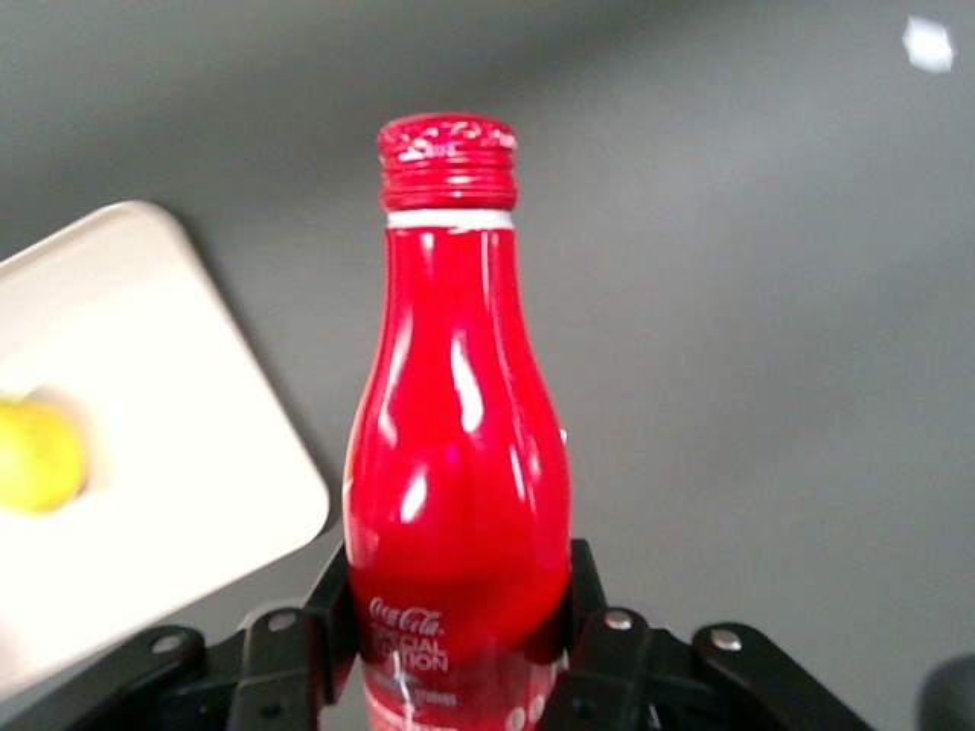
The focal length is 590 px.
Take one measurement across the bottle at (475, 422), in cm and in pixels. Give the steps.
True size ~ 3.9 cm
Opposite edges: (355, 422), (556, 422)
Apparent size = 556 - 355 = 201 px
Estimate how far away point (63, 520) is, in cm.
42.8
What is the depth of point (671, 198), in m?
0.409
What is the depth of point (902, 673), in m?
0.461
